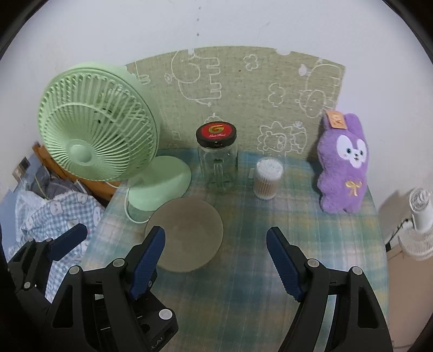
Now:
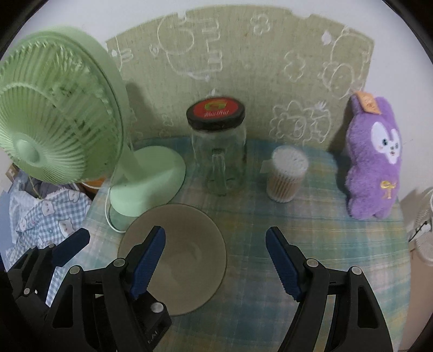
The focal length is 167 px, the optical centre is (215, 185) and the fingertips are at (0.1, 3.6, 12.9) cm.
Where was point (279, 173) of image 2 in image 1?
[261, 177]
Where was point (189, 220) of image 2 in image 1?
[198, 207]
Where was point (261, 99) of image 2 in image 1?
[250, 121]
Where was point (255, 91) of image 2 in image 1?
[246, 114]
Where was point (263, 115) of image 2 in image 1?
[252, 133]
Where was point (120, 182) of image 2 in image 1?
[137, 184]
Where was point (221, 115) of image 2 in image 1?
[221, 136]
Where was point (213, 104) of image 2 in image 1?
[215, 127]
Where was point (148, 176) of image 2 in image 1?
[162, 179]
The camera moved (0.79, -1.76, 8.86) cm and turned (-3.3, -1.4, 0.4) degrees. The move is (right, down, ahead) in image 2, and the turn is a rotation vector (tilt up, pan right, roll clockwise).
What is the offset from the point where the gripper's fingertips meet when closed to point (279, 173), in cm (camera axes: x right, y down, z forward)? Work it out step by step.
Match in image 1: (261, 177)
Lens distortion: too large to triangulate
Depth ≈ 21.2 cm
Right of the camera ≈ 8.5 cm
Down from the camera ≈ -1.6 cm
From the fingertips = (right, down, depth) - fingertips = (8.5, -1.6, 21.2) - (0.1, 3.6, 12.9) = (8.4, -5.2, 8.3) cm
Would the fingertips close on that exact spot? no
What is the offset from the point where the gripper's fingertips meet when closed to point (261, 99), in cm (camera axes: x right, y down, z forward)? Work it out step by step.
Match in image 1: (250, 121)
Lens distortion: too large to triangulate
Depth ≈ 25.8 cm
Right of the camera ≈ 8.2 cm
Down from the camera ≈ -15.1 cm
From the fingertips = (right, down, depth) - fingertips = (8.2, -15.1, 25.8) - (0.1, 3.6, 12.9) = (8.1, -18.7, 12.9) cm
Would the fingertips close on that exact spot? no
